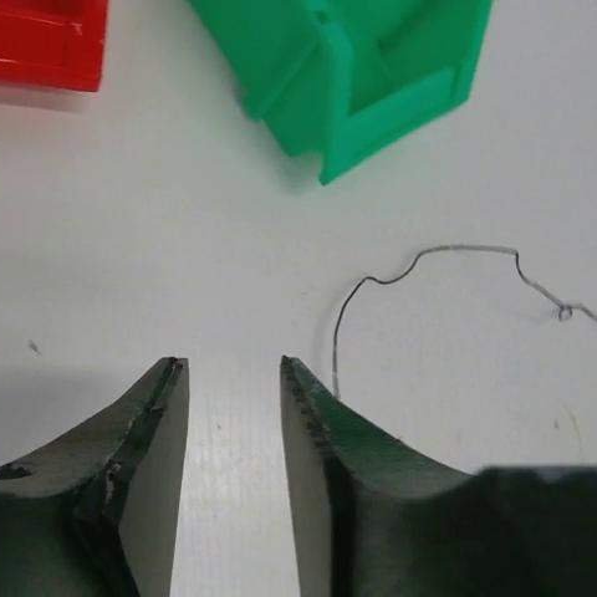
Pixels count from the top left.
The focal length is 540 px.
Because of the green plastic bin at pixel x=401, y=61, which side of the frame is the safe lane, right or left?

left

Which way should the camera turn, left or right, for the green plastic bin at pixel x=401, y=61 to leave the frame before whatever is at the centre of the current view does?

left

